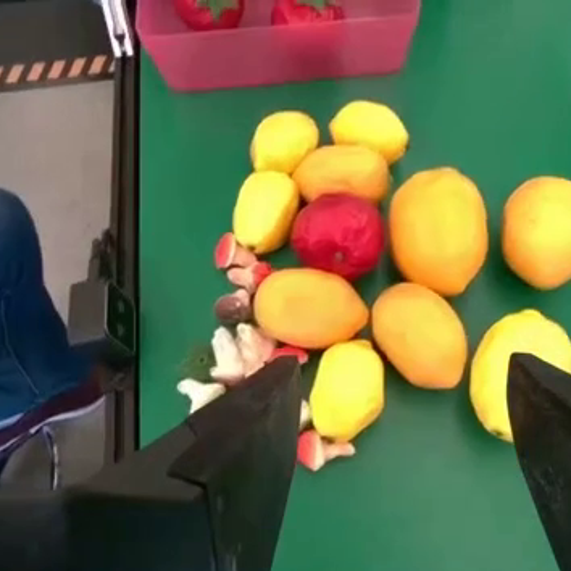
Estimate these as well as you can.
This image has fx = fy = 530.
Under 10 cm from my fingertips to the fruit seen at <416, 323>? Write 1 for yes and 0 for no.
0
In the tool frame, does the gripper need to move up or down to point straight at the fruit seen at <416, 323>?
down
